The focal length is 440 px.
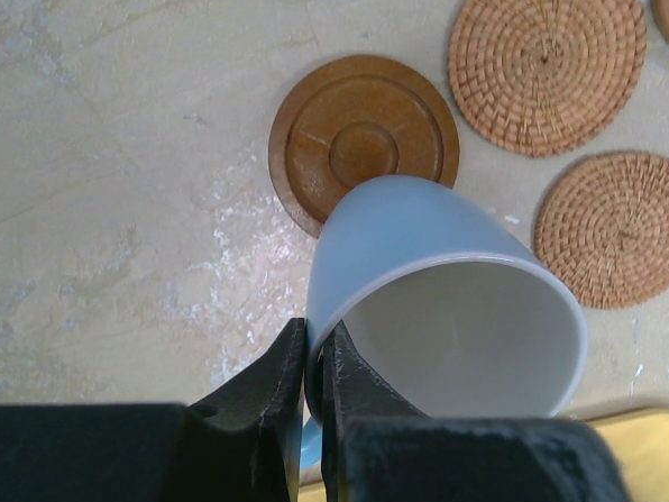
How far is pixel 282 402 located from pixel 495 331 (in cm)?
10.9

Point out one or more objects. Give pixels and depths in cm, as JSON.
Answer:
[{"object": "cup", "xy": [449, 283], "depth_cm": 19.3}, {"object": "grooved coaster", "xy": [358, 136], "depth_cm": 25.1}]

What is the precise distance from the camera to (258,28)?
0.806 ft

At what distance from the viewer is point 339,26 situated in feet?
0.80

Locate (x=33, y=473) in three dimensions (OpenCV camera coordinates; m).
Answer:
(-0.021, 0.016, 0.031)

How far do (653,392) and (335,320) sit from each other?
0.960ft

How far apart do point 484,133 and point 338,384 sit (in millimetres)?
206

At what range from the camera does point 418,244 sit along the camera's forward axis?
11.5 cm

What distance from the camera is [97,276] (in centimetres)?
28.8

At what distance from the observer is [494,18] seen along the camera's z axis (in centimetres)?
23.5

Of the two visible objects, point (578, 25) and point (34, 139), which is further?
point (34, 139)

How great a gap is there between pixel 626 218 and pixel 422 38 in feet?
0.53

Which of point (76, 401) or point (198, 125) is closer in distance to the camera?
point (198, 125)

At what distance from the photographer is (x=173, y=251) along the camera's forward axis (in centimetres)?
28.1

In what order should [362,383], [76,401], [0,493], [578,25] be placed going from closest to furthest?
[0,493] < [362,383] < [578,25] < [76,401]

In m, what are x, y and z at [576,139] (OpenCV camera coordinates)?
(0.140, -0.064, 0.249)

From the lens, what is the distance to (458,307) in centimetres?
18.5

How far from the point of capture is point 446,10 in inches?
9.41
